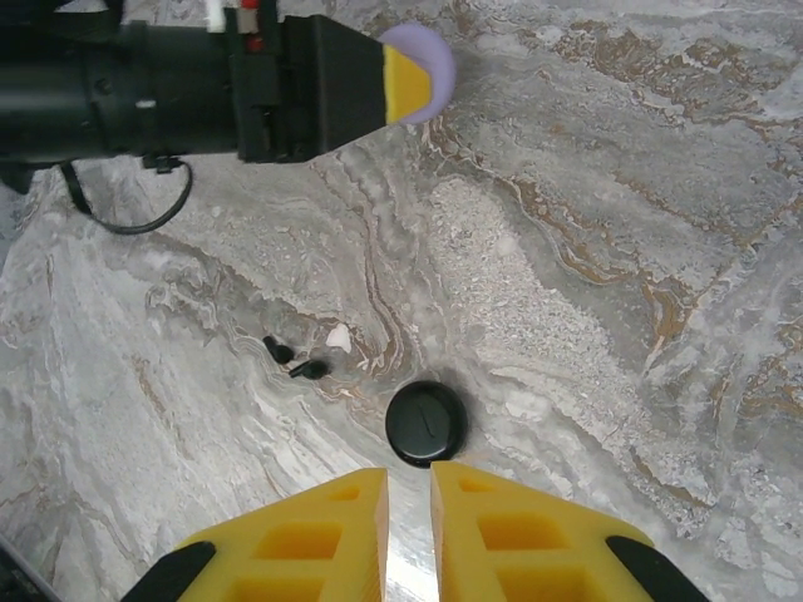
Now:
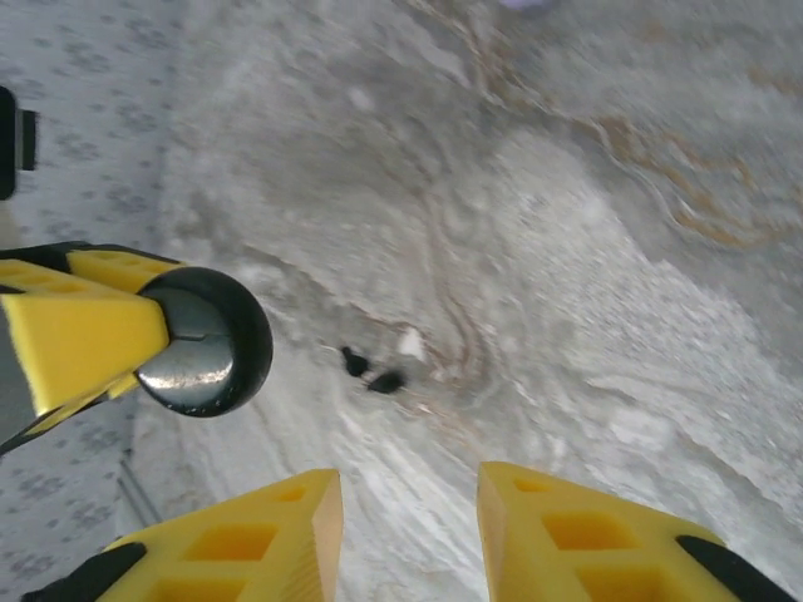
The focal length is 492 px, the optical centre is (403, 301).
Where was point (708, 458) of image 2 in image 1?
[571, 425]
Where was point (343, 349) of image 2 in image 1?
[264, 339]
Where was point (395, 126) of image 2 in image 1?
[343, 151]
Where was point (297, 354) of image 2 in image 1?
[210, 342]
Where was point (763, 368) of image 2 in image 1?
[609, 363]
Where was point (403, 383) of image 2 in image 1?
[328, 371]
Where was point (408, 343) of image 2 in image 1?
[336, 336]
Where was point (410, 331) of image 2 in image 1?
[339, 326]
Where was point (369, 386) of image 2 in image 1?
[291, 373]
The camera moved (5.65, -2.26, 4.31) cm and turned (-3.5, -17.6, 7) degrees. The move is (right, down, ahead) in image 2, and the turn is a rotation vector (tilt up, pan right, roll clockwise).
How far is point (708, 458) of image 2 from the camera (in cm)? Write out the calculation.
In image 1: (571, 425)
Lens distortion: small
Without the rotation = (571, 425) rotated by (3.5, 17.6, -7) degrees = (778, 378)
Shift in y = 378 − 458 = -80 px
Pixels from centre = 378 − 301 = 77 px
Depth = (focal length × move down − pixels from centre × move ahead) / shift = (492 × (-2.26) − 77 × 4.31) / (-80) = (-1111.92 − 331.87) / (-80) = -1443.79 / (-80) = 18.0 cm
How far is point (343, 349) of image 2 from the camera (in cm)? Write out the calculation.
In image 1: (264, 339)
Lens distortion: small
Without the rotation = (264, 339) rotated by (3.5, 17.6, -7) degrees = (422, 315)
Shift in x = 422 − 343 = 79 px
Pixels from centre = 422 − 403 = 19 px
Depth = (focal length × move right − pixels from centre × move ahead) / shift = (492 × 5.65 − 19 × 4.31) / 79 = (2779.8 − 81.89) / 79 = 2697.91 / 79 = 34.2 cm
